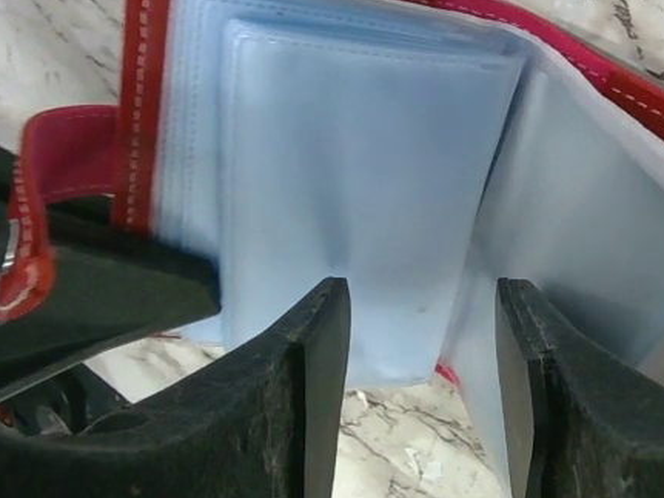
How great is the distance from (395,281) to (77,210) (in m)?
0.072

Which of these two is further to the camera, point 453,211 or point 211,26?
point 453,211

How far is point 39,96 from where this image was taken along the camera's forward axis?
272 mm

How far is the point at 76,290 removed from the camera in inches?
6.19

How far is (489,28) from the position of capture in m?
0.131

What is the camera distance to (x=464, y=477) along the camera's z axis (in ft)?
0.681

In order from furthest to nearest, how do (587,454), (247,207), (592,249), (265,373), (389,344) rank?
(389,344), (247,207), (592,249), (265,373), (587,454)

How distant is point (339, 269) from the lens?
15.7cm

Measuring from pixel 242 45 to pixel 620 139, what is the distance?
0.231ft

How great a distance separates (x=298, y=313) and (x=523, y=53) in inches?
2.69

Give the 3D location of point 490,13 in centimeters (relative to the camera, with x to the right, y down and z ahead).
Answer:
(3.3, -5.0, 13.5)

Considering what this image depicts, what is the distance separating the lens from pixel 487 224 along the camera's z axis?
0.157 metres

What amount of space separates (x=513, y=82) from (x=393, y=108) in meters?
0.026

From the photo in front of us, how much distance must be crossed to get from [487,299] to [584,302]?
0.119 feet

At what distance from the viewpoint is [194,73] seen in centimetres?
13.1

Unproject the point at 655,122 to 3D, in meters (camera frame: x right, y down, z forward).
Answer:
(0.064, -0.025, 0.122)

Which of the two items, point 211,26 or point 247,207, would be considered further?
point 247,207

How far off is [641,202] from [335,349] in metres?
0.063

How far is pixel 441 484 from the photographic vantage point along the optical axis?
216mm

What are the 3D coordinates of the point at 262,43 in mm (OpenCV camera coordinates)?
(-12, -37, 123)

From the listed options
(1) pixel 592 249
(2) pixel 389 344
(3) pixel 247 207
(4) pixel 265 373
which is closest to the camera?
(4) pixel 265 373

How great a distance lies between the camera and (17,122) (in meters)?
0.290

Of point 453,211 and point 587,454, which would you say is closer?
point 587,454
